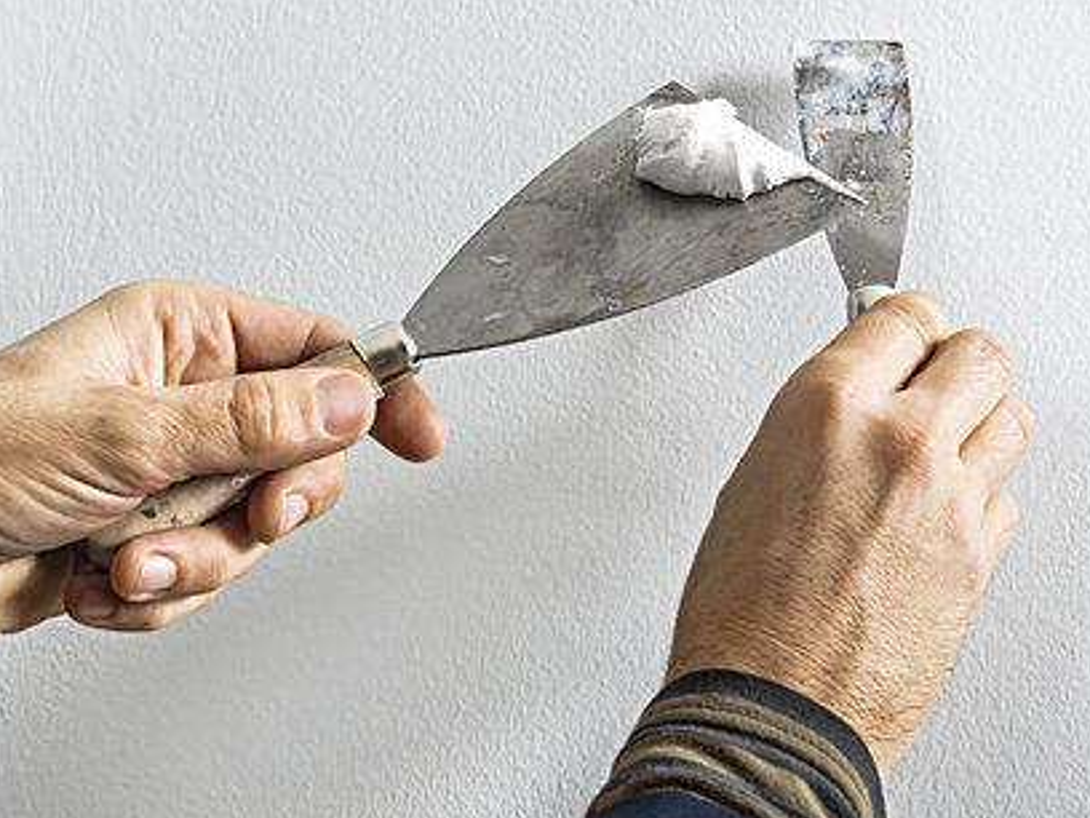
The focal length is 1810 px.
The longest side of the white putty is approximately 6 cm.
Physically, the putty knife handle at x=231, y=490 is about 11 cm in length.
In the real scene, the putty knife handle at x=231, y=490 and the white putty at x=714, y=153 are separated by 16 cm, point to point.
